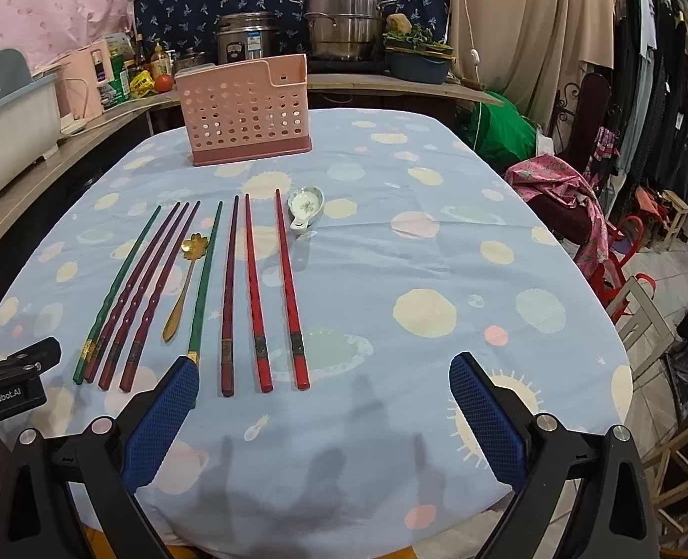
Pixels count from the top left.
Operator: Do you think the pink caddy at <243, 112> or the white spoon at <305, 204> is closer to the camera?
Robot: the white spoon
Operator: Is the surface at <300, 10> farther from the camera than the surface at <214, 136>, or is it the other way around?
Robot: the surface at <300, 10>
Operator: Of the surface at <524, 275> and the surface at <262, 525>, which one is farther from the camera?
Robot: the surface at <524, 275>
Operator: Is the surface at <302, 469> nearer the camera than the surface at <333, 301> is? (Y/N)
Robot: Y
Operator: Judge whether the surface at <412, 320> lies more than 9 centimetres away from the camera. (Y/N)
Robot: Y
